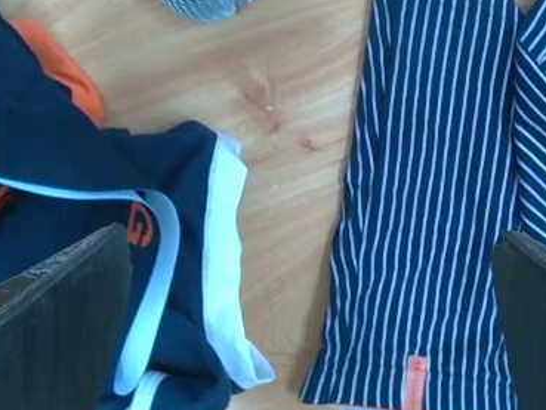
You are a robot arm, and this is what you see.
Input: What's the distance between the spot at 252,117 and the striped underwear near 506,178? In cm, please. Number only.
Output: 13.3
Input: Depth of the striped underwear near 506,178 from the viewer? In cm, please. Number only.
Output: 31.9
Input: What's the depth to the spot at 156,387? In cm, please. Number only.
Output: 26.8
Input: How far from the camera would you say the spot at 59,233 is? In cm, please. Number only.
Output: 27.1
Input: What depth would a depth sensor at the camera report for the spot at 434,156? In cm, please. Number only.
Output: 32.5
